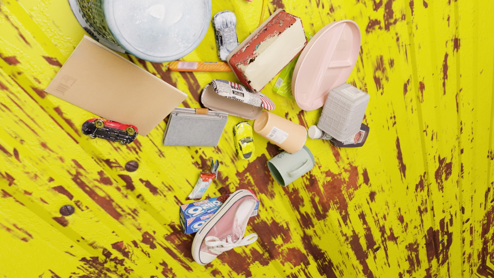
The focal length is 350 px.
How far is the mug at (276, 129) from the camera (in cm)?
88.4
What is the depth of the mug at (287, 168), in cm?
93.5
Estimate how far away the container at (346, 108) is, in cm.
91.1
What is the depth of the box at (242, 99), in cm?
78.4
